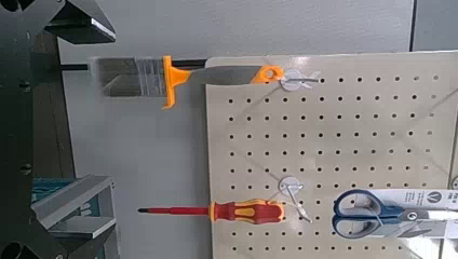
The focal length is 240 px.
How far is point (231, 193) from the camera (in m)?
0.400
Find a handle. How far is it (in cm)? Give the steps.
Pixel: (256, 212)
Edges: (210, 211), (283, 211)
Apparent size = 283 - 210 = 73 px
Physical size ≈ 9.7 cm
Distance = focal length × physical size / apparent size = 240 × 9.7 / 73 = 31.9 cm
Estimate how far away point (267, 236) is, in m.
0.411
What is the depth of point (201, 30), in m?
0.384
